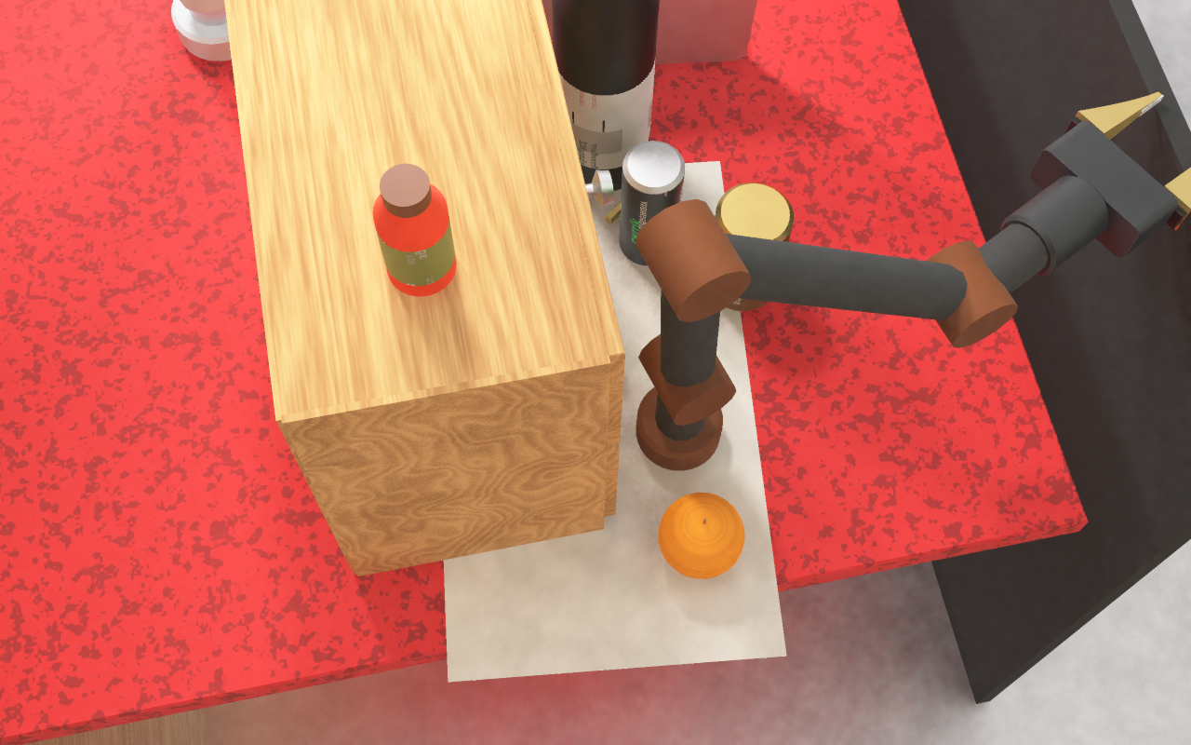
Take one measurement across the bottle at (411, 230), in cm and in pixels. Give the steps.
Actual size ≈ 4.5 cm
Opposite edges: (378, 238), (449, 221)
Apparent size = √((449 - 378)² + (238 - 221)²) = 73 px
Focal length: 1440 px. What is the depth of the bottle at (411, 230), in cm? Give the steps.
Depth = focal length · actual size / apparent size = 1440 · 4.5 / 73 = 88.8 cm
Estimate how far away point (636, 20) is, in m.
1.148
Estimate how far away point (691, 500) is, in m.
1.171
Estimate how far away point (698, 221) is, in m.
0.951
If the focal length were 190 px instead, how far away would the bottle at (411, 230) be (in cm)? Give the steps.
Depth = focal length · actual size / apparent size = 190 · 4.5 / 73 = 11.7 cm
